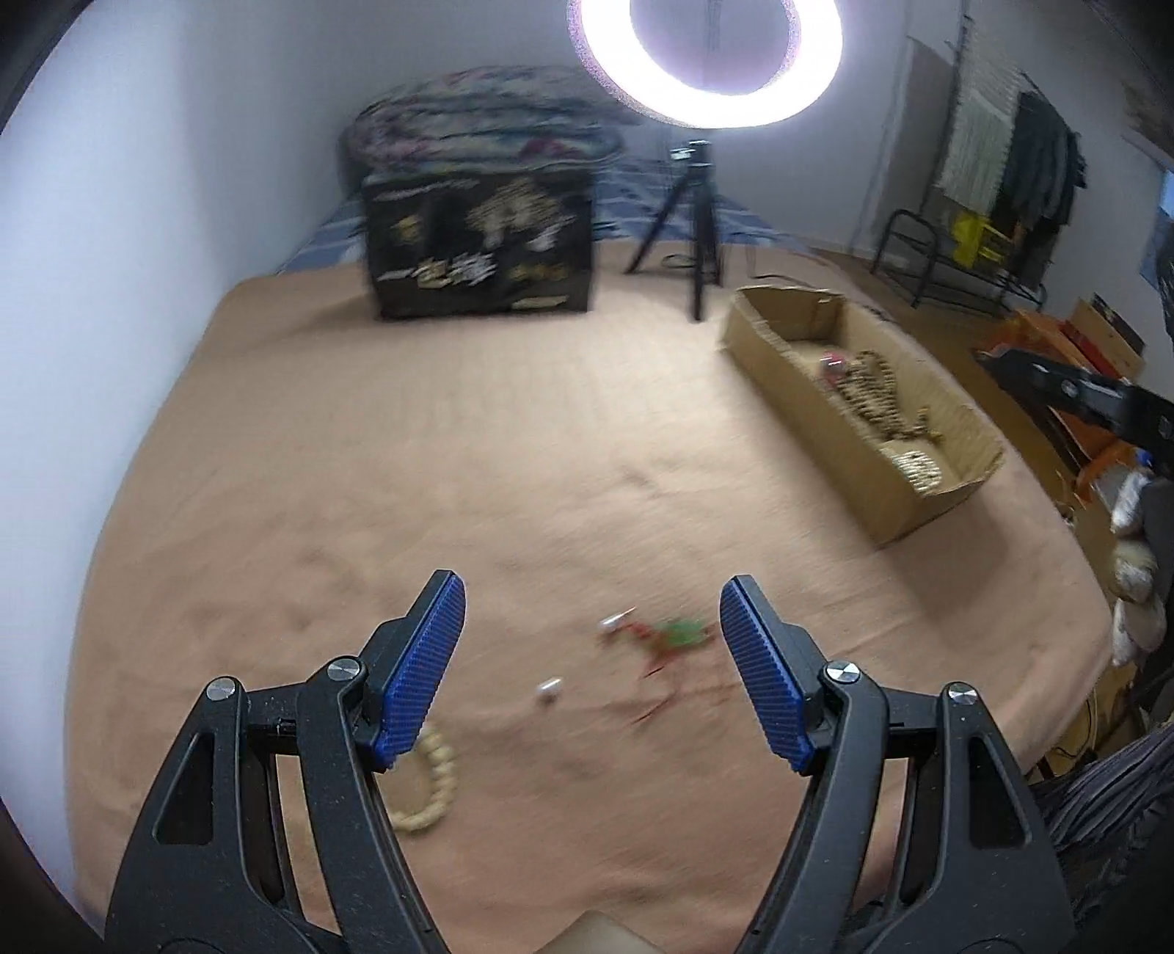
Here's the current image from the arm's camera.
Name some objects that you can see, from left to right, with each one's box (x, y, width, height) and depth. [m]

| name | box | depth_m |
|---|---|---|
| folded floral blanket | [344, 67, 294, 108] | 0.861 |
| black printed box | [362, 170, 232, 150] | 0.387 |
| beige beaded bracelet | [389, 723, 67, 110] | 0.171 |
| black tripod | [627, 140, 95, 182] | 0.408 |
| cardboard box | [723, 286, 280, 259] | 0.431 |
| beige beaded bracelet | [889, 450, 55, 44] | 0.311 |

